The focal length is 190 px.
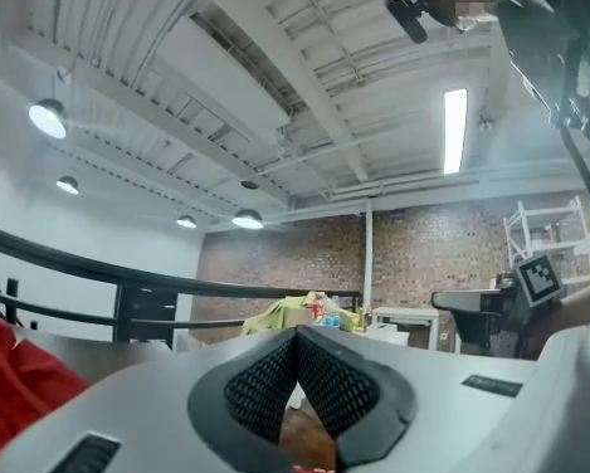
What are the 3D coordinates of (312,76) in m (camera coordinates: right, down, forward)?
(0.160, -1.507, 1.450)

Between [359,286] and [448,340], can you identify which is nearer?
[448,340]

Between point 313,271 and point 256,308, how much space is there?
1.73m

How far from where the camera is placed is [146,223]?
182.95 inches

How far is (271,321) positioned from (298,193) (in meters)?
3.47

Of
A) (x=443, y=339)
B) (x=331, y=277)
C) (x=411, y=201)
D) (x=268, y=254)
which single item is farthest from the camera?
(x=268, y=254)

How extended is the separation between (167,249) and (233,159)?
156.66 inches

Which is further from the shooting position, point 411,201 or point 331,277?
point 331,277

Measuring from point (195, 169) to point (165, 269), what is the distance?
3.44 metres

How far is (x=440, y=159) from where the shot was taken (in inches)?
94.23

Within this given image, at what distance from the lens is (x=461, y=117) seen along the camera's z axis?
44.40 inches

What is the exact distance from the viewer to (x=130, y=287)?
2.147ft

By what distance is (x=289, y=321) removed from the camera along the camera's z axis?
100.5 centimetres

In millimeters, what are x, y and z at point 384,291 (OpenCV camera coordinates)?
(1409, 878, 2799)

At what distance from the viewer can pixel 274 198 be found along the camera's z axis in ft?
12.84

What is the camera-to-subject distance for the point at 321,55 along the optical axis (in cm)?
135.7

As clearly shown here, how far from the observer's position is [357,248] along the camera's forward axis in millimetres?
3228

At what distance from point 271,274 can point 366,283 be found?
214.1cm

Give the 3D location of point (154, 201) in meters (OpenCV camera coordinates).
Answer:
(-4.136, -0.983, 4.809)

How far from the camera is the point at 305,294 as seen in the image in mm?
1680

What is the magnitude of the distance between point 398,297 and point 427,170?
214.0cm

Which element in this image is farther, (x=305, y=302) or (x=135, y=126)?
(x=135, y=126)

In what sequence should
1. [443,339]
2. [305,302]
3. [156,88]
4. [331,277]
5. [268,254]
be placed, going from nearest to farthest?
[305,302]
[156,88]
[443,339]
[331,277]
[268,254]
